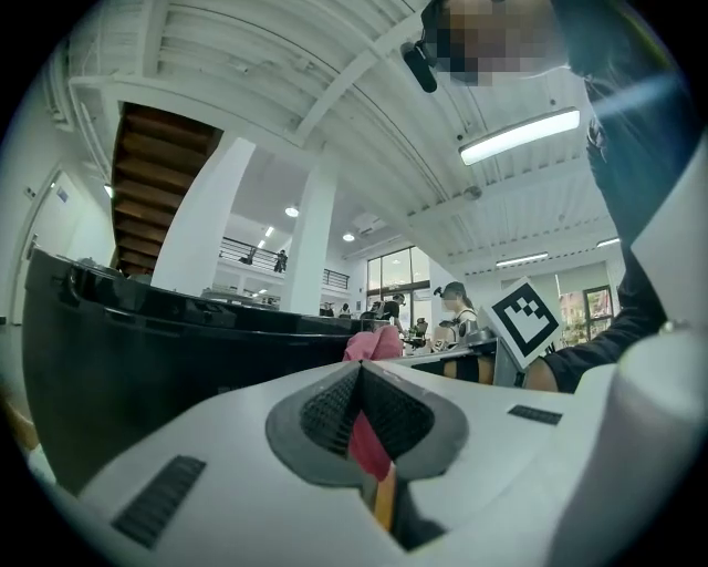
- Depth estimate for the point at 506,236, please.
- 2.65 m
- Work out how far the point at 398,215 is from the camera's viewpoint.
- 2.30 m
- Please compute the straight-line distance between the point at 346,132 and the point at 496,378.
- 1.96 m
